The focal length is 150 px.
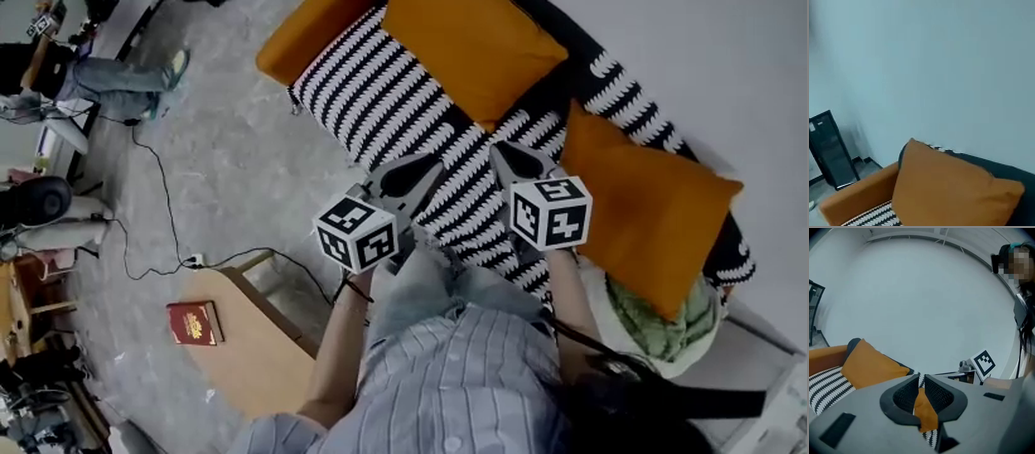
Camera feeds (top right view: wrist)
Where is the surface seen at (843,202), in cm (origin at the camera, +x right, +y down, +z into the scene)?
(-41.6, 49.7, 69.4)

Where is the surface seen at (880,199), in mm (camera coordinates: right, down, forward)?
(-223, 511, 810)

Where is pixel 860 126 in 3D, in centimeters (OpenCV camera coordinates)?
(-83.6, 17.0, 203.3)

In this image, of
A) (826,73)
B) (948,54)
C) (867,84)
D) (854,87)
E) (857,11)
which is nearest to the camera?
(948,54)

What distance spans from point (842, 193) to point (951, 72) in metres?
0.807

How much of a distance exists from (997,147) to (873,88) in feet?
3.020

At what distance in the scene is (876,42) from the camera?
849mm

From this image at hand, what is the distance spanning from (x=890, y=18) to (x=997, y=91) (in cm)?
52.7

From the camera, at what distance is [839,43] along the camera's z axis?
1329 millimetres

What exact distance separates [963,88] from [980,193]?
31.4 cm

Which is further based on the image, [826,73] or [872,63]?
[826,73]

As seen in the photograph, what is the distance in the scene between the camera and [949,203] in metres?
0.420

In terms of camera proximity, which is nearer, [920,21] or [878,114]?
[920,21]

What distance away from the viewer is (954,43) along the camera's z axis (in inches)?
19.41

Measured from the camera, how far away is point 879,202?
0.805 metres

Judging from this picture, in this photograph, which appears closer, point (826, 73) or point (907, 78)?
point (907, 78)

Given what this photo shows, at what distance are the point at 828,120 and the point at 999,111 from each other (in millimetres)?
1721

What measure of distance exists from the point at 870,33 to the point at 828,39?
43.93 inches

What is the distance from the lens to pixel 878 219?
0.667 metres

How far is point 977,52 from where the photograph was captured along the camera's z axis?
1.461 ft

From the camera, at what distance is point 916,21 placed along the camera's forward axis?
568 mm

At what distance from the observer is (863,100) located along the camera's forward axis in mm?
1447

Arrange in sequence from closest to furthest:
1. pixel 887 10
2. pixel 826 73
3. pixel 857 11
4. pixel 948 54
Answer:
pixel 948 54 → pixel 887 10 → pixel 857 11 → pixel 826 73
